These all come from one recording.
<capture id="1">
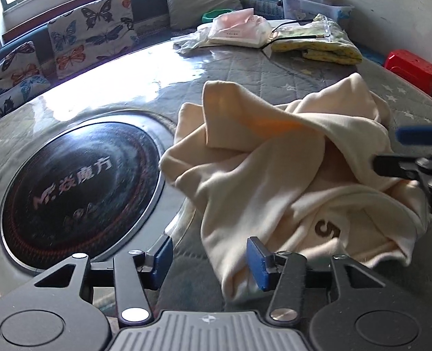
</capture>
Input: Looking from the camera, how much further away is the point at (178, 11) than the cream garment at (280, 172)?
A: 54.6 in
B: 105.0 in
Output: A: 54.6 in
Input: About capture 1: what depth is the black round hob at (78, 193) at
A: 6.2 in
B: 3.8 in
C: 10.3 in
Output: C: 10.3 in
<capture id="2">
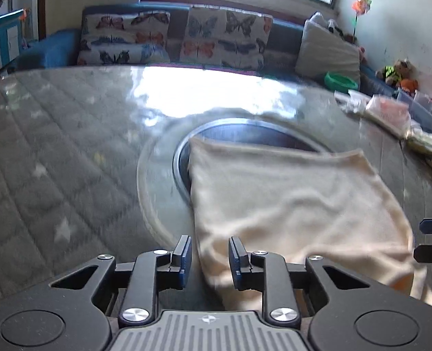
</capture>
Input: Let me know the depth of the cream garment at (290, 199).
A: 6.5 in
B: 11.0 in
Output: B: 11.0 in
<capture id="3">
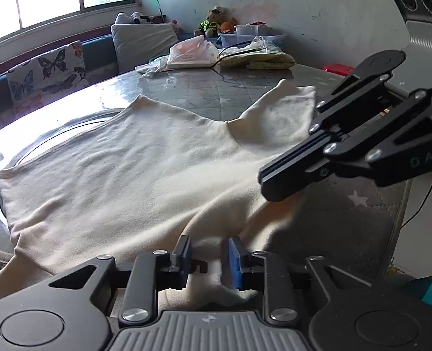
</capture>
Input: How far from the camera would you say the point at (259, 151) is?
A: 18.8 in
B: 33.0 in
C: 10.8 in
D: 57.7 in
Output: C: 10.8 in
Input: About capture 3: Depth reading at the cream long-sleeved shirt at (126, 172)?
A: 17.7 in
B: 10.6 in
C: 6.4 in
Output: B: 10.6 in
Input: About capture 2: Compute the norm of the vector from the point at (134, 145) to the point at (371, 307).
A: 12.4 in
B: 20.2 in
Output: A: 12.4 in
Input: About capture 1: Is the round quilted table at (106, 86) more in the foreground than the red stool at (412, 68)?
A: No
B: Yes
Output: B: Yes
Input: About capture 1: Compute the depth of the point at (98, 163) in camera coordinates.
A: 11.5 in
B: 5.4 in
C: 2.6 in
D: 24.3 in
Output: A: 11.5 in
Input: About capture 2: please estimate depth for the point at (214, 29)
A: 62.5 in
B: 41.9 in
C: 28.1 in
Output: A: 62.5 in
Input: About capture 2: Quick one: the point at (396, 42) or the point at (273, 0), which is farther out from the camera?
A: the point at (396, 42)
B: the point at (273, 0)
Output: B: the point at (273, 0)
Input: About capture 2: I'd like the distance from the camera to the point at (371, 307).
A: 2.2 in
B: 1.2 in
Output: A: 2.2 in
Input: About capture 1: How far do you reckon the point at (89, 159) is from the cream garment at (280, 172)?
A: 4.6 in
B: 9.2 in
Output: B: 9.2 in
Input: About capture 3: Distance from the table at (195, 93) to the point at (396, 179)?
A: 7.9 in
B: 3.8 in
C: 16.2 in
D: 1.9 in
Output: C: 16.2 in
